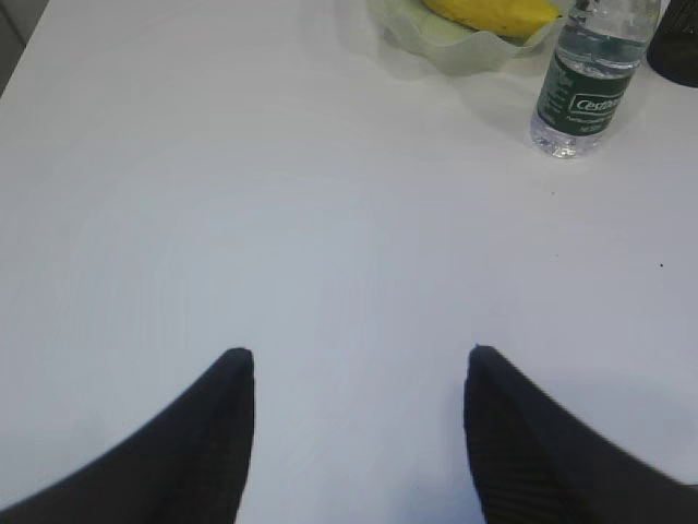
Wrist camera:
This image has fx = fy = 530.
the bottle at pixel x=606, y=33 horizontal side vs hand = right
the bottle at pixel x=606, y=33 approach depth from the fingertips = 11.6 inches
